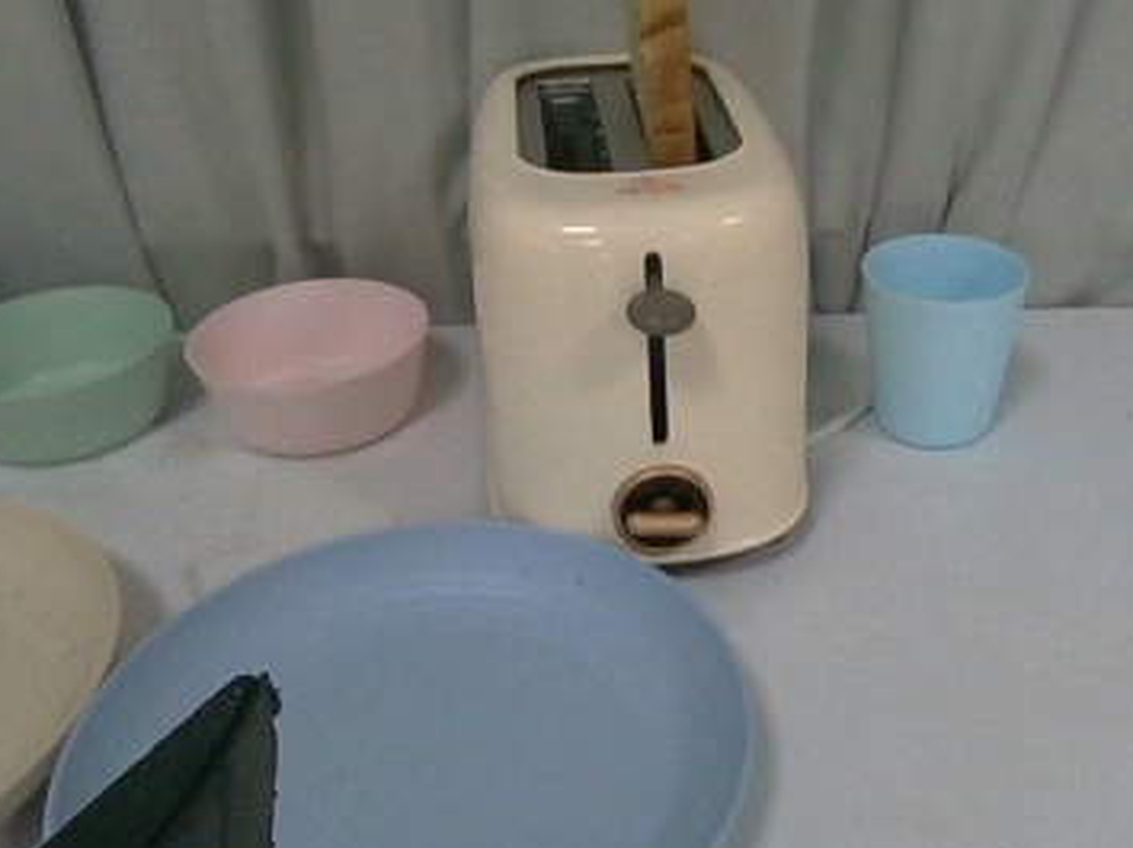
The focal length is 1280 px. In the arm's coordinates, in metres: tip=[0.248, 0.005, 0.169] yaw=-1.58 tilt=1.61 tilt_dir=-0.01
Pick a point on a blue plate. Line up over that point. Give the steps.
Blue plate: pixel (417, 766)
Spot straight below the gripper: below the image
Offset right in the image ≈ -0.094 m
Offset up in the image ≈ 0.250 m
Image right, in the arm's axes = (cos(yaw), sin(yaw)) = (cos(-1.58), sin(-1.58)) = (-0.009, -1.000)
Image up, in the arm's axes = (-sin(yaw), cos(yaw)) = (1.000, -0.009)
Move = offset right · image right + offset up · image up = -0.094 · (-0.009, -1.000) + 0.250 · (1.000, -0.009) = (0.251, 0.092) m
New position = tip + move = (0.248, 0.005) + (0.251, 0.092) = (0.499, 0.097) m
Length of the move = √(0.251² + 0.092²) = 0.267 m
Already lined up (within 0.02 m)? 0.267 ≥ 0.02, so no
